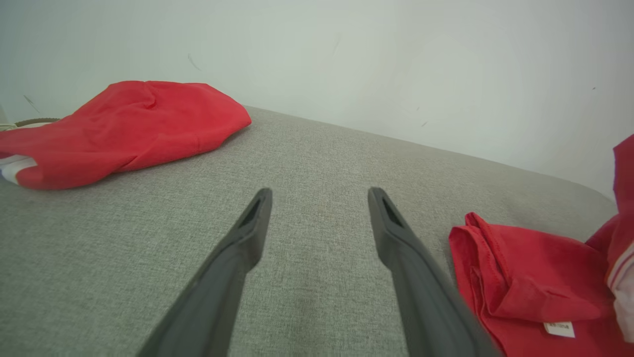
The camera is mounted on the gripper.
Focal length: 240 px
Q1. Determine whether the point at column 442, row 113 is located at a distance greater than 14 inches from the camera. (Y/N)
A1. Y

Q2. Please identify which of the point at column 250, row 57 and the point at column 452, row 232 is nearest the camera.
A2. The point at column 452, row 232 is closer.

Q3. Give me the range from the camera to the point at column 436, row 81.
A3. Close to 21.3 inches.

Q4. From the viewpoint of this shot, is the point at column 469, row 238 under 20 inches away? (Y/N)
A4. Y

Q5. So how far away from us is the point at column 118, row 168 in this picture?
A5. I'd estimate 7.9 inches.

